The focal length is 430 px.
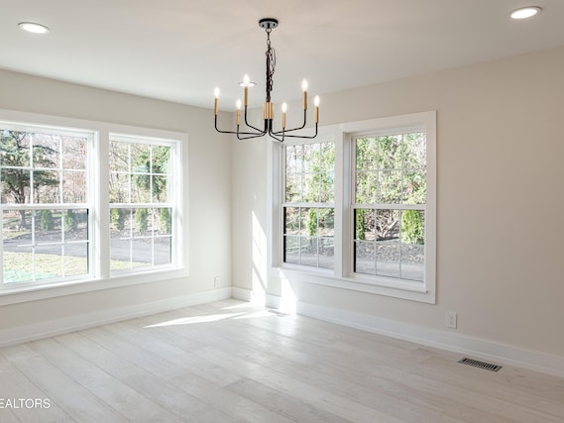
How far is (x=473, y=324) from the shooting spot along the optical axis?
3.78 m

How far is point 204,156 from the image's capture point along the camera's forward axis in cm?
561

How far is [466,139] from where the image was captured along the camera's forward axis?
380cm

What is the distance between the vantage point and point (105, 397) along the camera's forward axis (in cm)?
294

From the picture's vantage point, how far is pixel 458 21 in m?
2.83

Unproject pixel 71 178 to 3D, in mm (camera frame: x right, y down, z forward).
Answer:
(-2217, -345, 4481)

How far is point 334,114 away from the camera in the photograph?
15.5 feet

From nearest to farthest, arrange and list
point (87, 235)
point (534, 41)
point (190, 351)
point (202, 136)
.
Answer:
point (534, 41) → point (190, 351) → point (87, 235) → point (202, 136)

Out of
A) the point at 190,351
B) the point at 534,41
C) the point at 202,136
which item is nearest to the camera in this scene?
the point at 534,41

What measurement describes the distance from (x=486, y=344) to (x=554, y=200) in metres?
1.33

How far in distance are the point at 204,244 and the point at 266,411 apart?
317 centimetres

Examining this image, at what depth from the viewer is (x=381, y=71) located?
396 centimetres

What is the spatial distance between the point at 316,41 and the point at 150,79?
189 cm

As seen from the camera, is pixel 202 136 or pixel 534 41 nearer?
pixel 534 41

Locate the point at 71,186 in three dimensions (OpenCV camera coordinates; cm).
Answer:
(-222, -26, 448)

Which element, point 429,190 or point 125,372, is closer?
point 125,372

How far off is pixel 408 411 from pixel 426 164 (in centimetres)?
222

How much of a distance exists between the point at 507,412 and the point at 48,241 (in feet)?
13.9

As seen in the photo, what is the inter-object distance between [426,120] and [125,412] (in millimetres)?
3441

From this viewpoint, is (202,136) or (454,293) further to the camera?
(202,136)

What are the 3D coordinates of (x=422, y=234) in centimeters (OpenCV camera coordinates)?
(138, 22, 419)

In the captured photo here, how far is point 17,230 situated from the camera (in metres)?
4.09

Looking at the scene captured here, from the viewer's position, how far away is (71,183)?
4481mm
